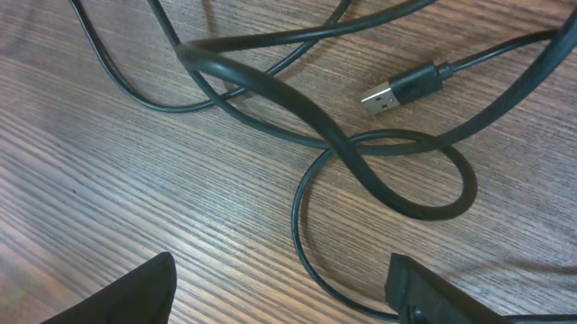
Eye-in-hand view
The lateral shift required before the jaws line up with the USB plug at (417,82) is 2.0 inches right.
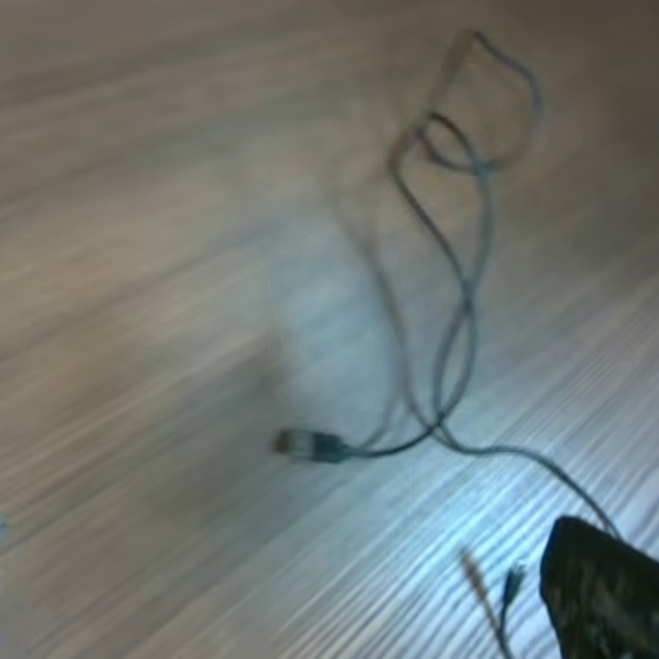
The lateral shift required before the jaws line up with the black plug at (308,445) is 0.9 inches right.
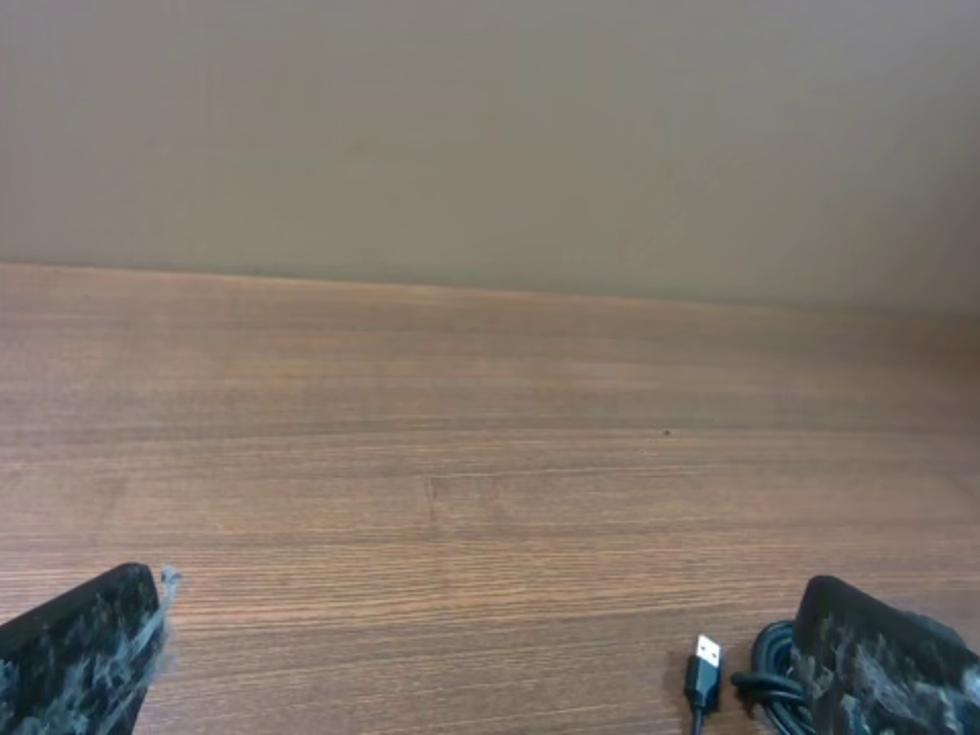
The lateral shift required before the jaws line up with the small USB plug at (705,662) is 3.8 inches right.
